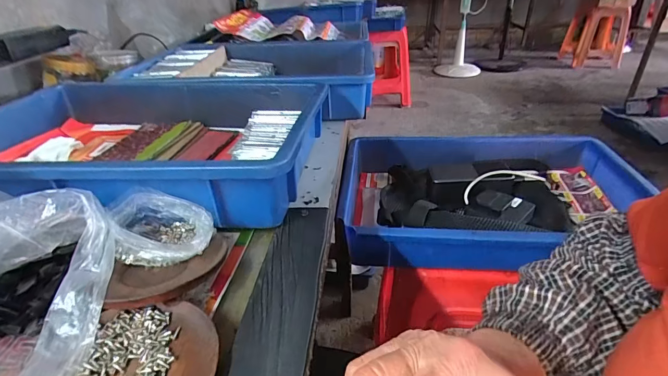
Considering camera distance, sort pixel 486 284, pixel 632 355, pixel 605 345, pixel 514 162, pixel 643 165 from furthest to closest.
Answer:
1. pixel 643 165
2. pixel 514 162
3. pixel 486 284
4. pixel 605 345
5. pixel 632 355

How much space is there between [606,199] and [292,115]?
0.51m

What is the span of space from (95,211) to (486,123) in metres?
2.32

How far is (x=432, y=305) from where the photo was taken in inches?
20.78

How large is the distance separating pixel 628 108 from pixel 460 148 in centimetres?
180.4

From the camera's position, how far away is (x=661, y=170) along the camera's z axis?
165.3 centimetres

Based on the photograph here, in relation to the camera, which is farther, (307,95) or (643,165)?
(643,165)

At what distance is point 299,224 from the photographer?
0.36m

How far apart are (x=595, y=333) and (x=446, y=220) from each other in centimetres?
26.2

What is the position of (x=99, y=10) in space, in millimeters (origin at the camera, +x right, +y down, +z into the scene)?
(-566, -429, 892)

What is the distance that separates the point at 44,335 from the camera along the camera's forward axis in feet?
0.79

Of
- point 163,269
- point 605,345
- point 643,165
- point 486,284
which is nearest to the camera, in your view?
point 605,345

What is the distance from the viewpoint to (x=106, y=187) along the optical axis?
0.33 meters

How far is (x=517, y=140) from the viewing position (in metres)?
0.67

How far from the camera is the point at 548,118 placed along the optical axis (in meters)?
2.24

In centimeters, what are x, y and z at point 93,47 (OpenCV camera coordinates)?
(-45.8, -26.7, 70.3)

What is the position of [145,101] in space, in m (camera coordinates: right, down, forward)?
(-0.297, -0.136, 0.583)

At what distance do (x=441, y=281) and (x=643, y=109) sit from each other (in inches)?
79.00

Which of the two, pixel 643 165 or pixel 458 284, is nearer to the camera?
pixel 458 284

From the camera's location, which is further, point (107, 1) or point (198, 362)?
point (107, 1)

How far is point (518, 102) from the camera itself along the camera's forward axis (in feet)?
7.95

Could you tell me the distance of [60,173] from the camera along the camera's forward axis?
322mm

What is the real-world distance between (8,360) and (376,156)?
1.824 ft
